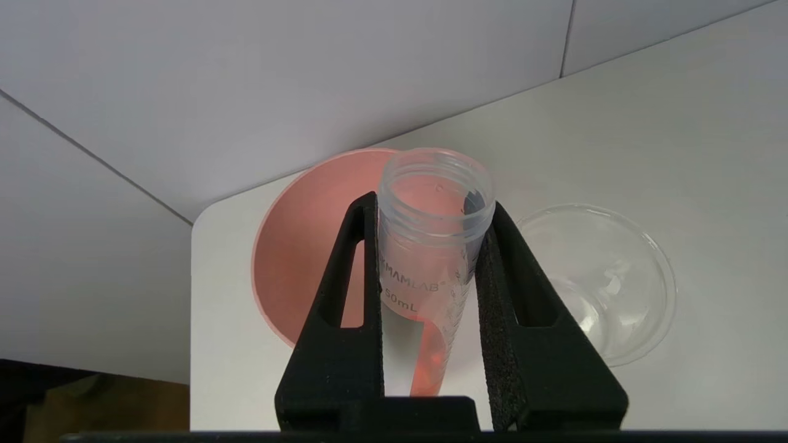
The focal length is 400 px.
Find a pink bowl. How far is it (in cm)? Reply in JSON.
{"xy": [308, 257], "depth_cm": 31.6}
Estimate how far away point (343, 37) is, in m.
0.286
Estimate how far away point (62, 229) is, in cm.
37.1
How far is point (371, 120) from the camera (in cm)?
36.4
